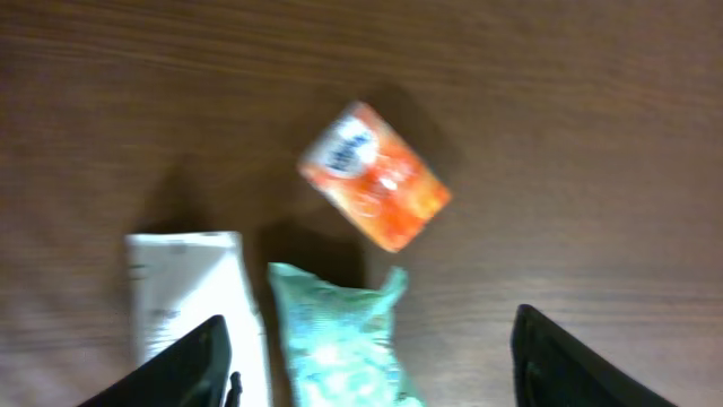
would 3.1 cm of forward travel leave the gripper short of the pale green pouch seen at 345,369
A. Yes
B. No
A. Yes

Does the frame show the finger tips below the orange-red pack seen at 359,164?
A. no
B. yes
B. yes

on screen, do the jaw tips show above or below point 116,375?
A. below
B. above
B. above

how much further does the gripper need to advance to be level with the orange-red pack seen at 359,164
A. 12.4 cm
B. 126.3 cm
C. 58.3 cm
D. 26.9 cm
A. 12.4 cm

